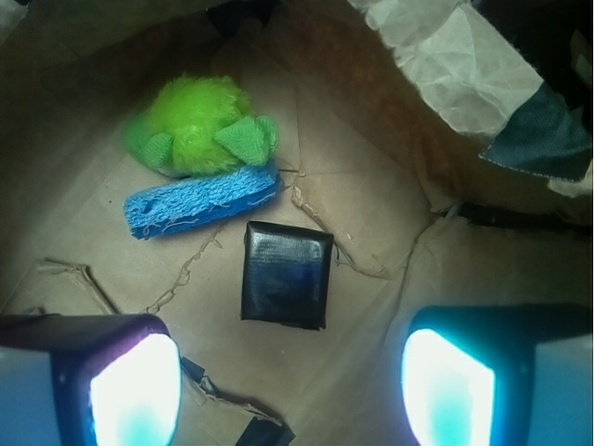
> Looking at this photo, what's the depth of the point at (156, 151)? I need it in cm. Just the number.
11.7
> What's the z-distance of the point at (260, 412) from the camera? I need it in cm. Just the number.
15.9
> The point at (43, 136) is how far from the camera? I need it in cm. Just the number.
13.4
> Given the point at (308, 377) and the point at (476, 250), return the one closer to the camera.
point at (476, 250)
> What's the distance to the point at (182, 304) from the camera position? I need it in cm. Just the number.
15.8
